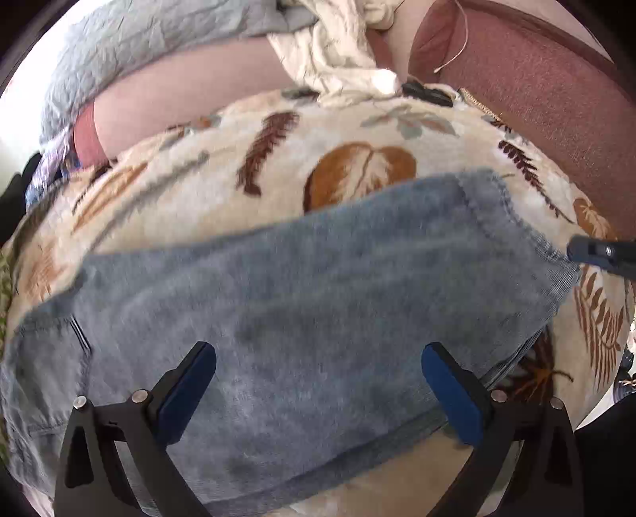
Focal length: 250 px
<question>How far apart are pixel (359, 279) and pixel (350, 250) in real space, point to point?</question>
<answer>0.021 meters.</answer>
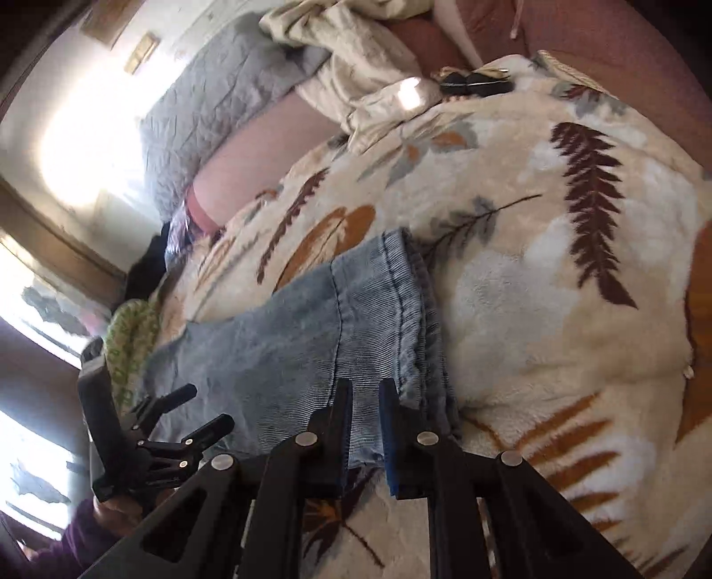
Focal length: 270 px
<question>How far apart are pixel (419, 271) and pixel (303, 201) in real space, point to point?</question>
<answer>0.293 meters.</answer>
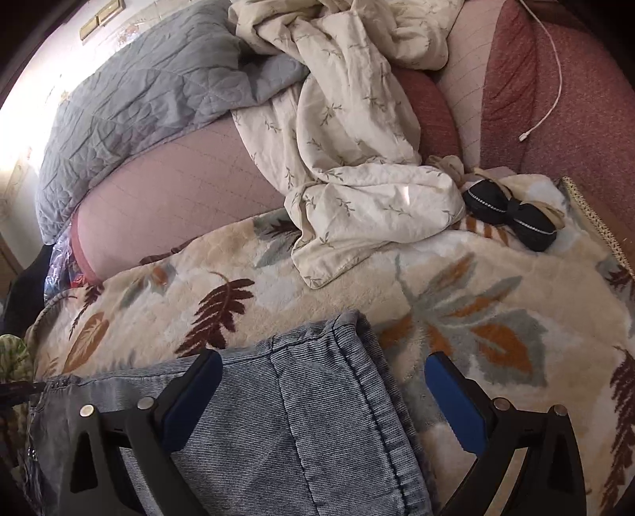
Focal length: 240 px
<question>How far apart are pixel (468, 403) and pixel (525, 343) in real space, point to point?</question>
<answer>0.111 meters.</answer>
